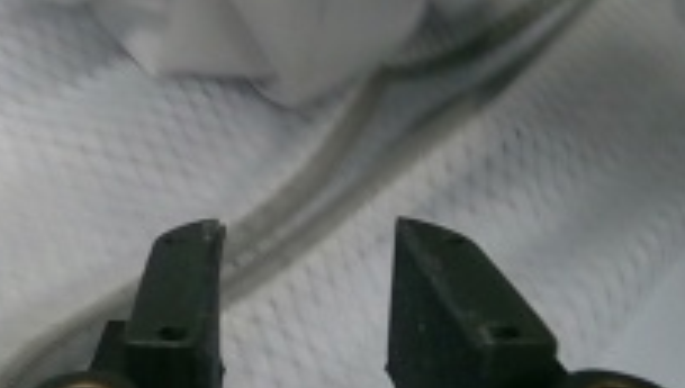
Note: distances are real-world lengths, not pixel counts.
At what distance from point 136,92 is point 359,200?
7.1 centimetres

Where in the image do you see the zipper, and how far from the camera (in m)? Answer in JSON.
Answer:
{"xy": [312, 231], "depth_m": 0.184}

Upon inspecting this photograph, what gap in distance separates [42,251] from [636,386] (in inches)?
5.35

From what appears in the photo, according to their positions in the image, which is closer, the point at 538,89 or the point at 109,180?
the point at 109,180

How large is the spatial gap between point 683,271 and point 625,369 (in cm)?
3.5

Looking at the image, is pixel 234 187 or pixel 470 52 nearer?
pixel 234 187

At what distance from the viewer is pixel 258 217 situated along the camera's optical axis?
0.18 m

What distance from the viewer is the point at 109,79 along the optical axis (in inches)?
8.12

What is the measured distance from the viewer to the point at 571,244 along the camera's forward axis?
196 mm

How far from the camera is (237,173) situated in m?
0.19

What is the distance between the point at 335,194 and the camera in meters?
0.19

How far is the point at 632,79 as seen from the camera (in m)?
0.24

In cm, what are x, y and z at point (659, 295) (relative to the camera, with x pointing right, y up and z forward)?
(7.6, -2.5, 19.1)

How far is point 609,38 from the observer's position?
25.5cm

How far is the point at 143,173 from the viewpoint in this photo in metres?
0.19

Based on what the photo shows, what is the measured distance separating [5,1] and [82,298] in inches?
4.44

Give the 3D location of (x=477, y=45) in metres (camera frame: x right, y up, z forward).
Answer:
(0.041, 0.046, 0.243)
